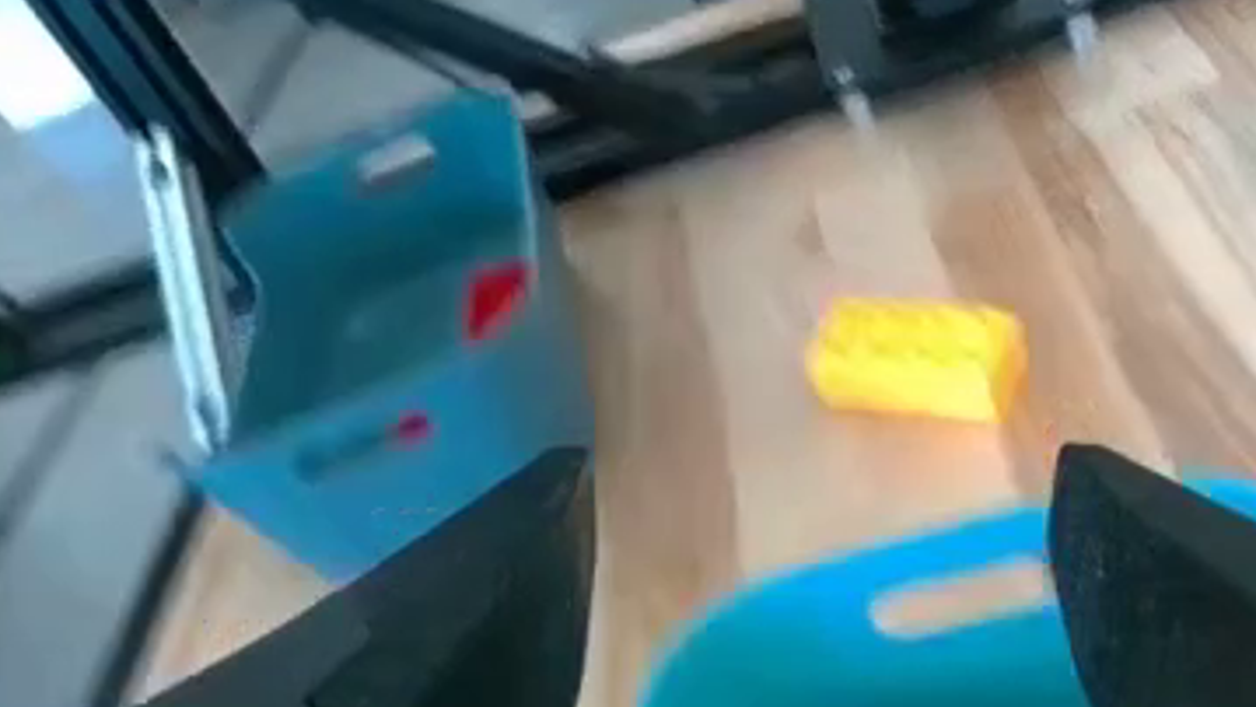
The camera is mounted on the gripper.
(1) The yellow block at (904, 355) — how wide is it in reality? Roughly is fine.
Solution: approx. 4 cm
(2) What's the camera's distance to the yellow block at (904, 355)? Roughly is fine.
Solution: approx. 37 cm
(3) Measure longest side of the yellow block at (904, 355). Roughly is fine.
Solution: approx. 7 cm
